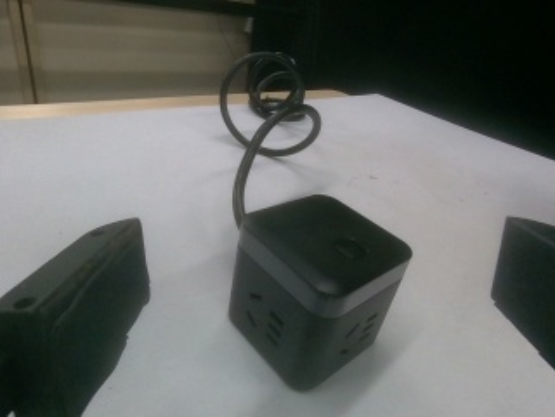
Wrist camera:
Q: the spot at column 202, row 158 or the spot at column 533, row 353 nearer to camera
Answer in JSON.
A: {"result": "spot at column 533, row 353"}
Q: Camera-to-spot at column 538, row 186 range? Answer in mm. Answer in JSON.
A: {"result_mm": 429}
Q: Give me the depth of the spot at column 203, row 219. Answer in mm. Answer in JSON.
A: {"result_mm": 258}
Q: How far is the spot at column 52, row 138 from me, looking through this camera? Answer in mm. Answer in JSON.
A: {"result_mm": 319}
Q: I'm wondering how far the spot at column 203, row 219 is from the spot at column 533, row 75. Answer in mm. Answer in JSON.
A: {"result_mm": 696}
Q: Tell which is farther away: the spot at column 481, row 313 or the spot at column 533, row 75. Answer in JSON.
A: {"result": "spot at column 533, row 75"}
